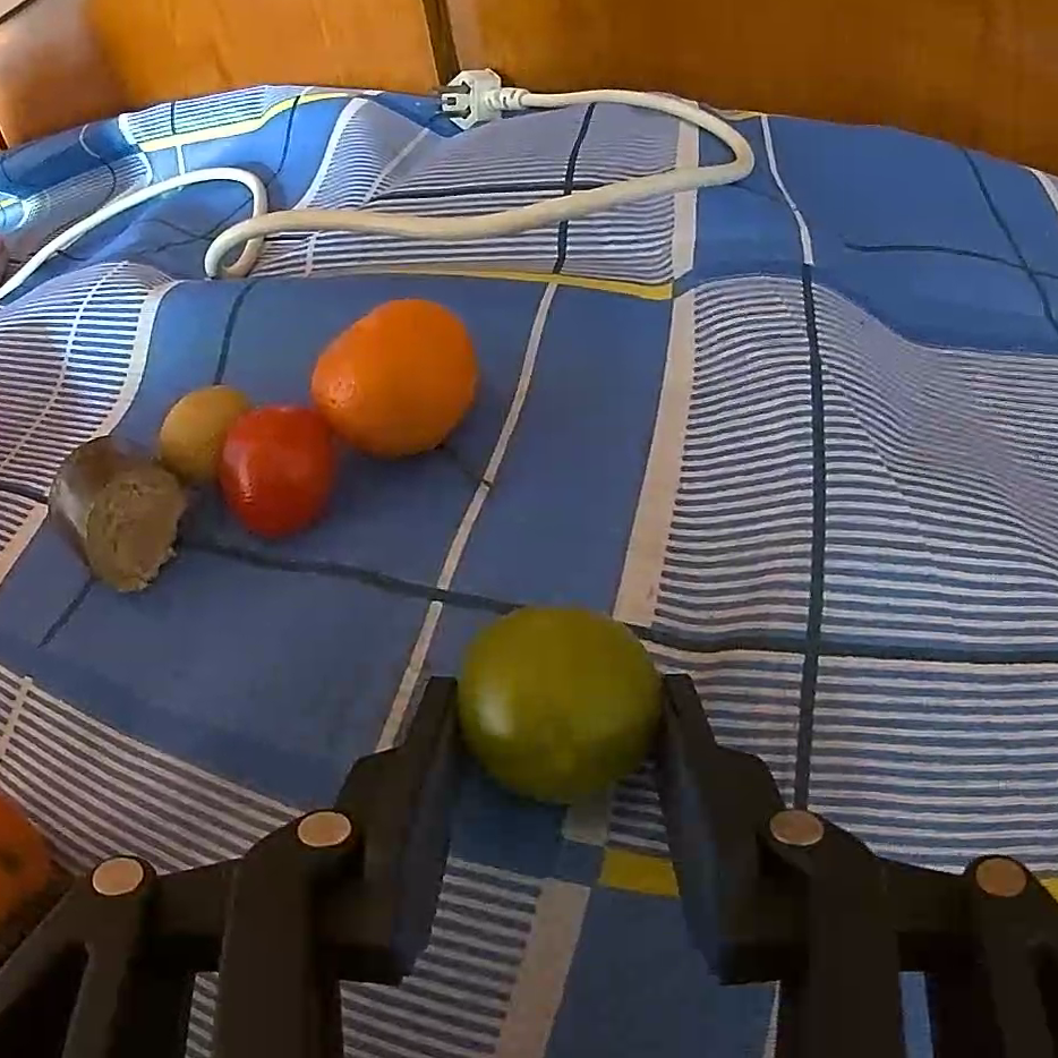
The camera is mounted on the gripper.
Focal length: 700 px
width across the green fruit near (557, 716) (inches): 1.3
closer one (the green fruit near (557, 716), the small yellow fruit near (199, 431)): green fruit
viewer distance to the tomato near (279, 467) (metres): 0.147
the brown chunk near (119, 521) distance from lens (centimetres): 13.7
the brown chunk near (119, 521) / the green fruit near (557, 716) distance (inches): 4.3
